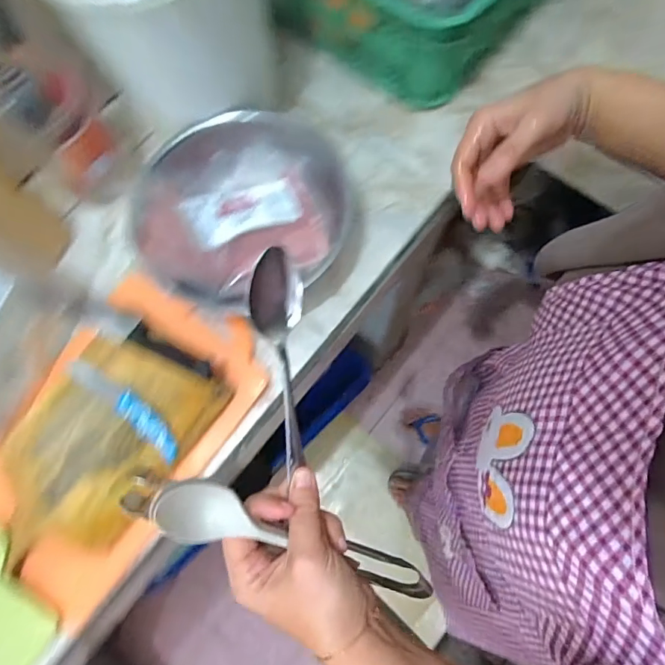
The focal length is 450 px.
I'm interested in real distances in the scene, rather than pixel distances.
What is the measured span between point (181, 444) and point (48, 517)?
0.164 meters

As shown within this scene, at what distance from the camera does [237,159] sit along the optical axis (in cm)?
59.5

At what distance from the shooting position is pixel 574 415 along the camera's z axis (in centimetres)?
21.1

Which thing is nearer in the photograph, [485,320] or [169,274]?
[169,274]

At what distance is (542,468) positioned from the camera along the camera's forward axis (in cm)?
21.3

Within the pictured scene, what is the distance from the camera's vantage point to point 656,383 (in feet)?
0.583

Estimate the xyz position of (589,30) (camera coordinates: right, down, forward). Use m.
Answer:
(0.385, -0.452, 0.674)

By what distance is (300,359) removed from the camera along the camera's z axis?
567 millimetres

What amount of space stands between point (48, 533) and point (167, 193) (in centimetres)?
40.6

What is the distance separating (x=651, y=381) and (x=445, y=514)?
0.352 m

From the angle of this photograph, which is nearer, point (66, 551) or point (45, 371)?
point (66, 551)

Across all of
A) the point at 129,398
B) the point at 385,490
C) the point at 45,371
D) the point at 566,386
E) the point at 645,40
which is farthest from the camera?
the point at 385,490

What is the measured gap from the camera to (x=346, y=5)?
59.5 cm

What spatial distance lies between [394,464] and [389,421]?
12.2 centimetres

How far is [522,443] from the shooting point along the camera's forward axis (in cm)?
23.5

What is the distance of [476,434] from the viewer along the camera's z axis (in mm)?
449

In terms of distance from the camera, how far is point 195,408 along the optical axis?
20.70 inches

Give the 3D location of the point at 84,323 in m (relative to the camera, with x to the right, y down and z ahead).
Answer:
(-0.324, -0.011, 0.589)

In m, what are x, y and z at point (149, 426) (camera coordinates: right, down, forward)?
(-0.209, 0.107, 0.513)

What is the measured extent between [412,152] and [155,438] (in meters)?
0.495

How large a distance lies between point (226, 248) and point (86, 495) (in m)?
0.325

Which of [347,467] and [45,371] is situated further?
[347,467]

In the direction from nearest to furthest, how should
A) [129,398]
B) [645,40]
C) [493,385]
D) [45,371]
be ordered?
1. [493,385]
2. [129,398]
3. [45,371]
4. [645,40]
